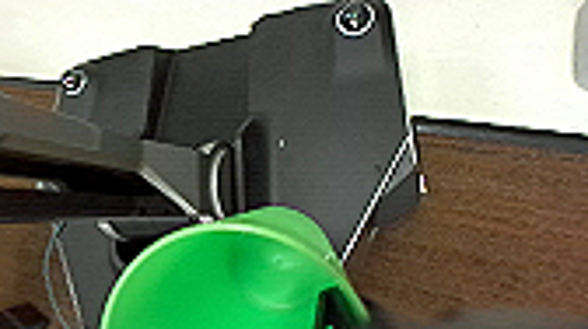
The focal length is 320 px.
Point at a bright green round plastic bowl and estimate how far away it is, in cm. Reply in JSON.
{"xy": [222, 285], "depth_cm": 17.5}
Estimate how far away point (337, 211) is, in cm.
40.3
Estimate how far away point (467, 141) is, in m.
0.659
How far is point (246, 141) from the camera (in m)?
0.463
